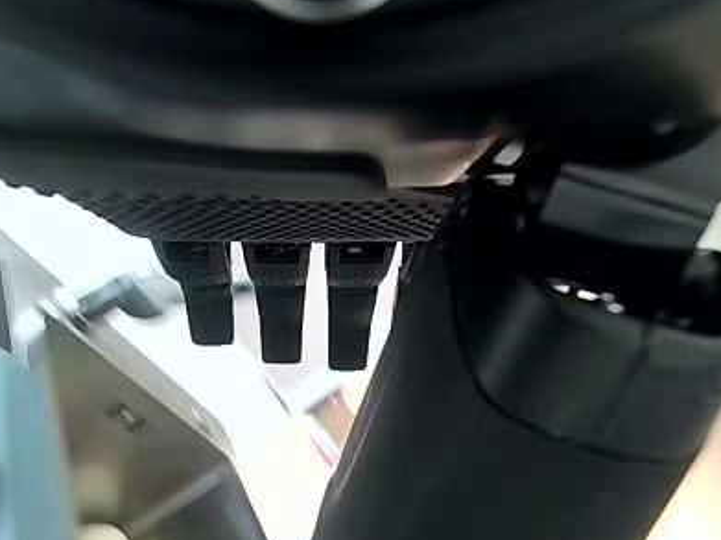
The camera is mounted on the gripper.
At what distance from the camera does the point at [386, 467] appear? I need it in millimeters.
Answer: 71 millimeters.
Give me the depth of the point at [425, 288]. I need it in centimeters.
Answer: 6.7 centimeters.
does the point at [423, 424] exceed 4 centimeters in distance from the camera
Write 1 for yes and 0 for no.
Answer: 1
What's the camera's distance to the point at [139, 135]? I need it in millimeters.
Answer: 56 millimeters.
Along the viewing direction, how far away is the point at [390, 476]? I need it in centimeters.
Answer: 7.0 centimeters.
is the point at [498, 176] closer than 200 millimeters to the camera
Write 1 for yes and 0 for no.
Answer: 1
